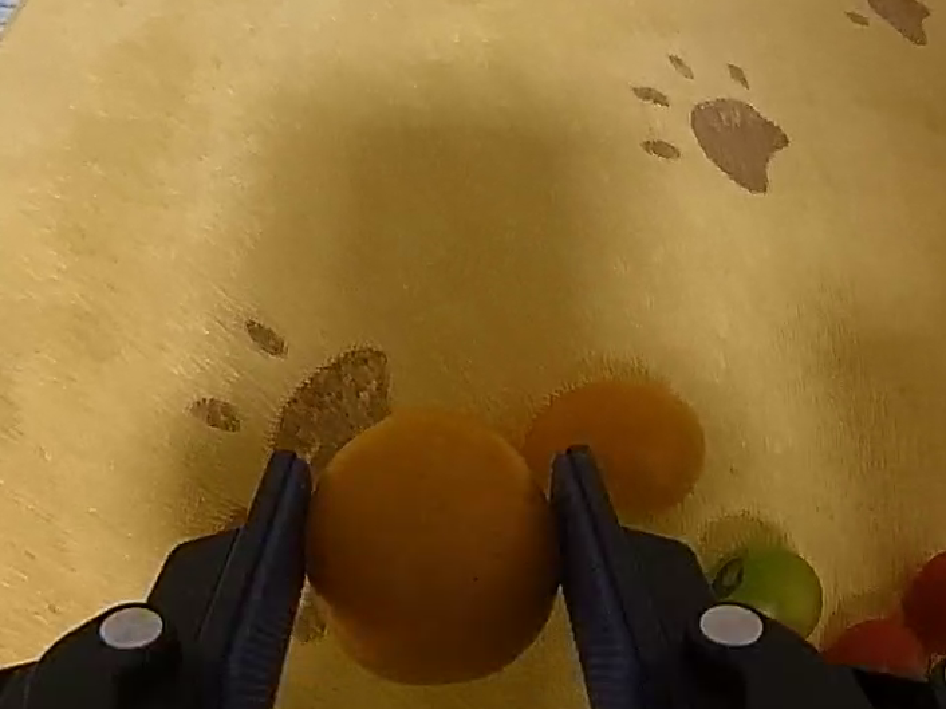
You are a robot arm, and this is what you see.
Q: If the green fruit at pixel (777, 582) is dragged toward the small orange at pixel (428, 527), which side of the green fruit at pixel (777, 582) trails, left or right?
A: right
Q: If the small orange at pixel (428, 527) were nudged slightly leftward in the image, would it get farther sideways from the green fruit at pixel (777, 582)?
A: yes
